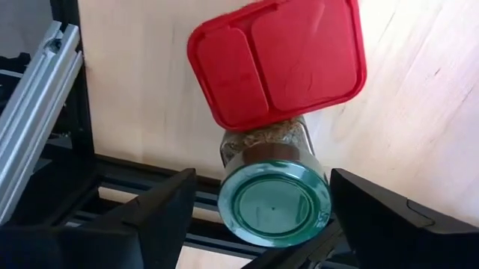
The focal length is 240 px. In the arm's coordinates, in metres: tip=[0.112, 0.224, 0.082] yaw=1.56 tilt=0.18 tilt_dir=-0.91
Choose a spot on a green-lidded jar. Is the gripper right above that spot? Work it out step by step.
Green-lidded jar: at (276, 202)
Where the gripper would land: (263, 176)
Gap right in the image ≈ 0.006 m
Gap up in the image ≈ 0.004 m
Image right, in the arm's axes = (cos(yaw), sin(yaw)) = (cos(1.56), sin(1.56)) = (0.011, 1.000)
Image up, in the arm's axes = (-sin(yaw), cos(yaw)) = (-1.000, 0.011)
Move = gap right * image right + gap up * image up = 0.006 * (0.011, 1.000) + 0.004 * (-1.000, 0.011) = (-0.004, 0.006) m
New position = tip + move = (0.112, 0.224) + (-0.004, 0.006) = (0.108, 0.230) m
Length of the move = sqrt((-0.004)^2 + 0.006^2) = 0.007 m
Lined up (within 0.02 m)? 0.007 < 0.02, so yes
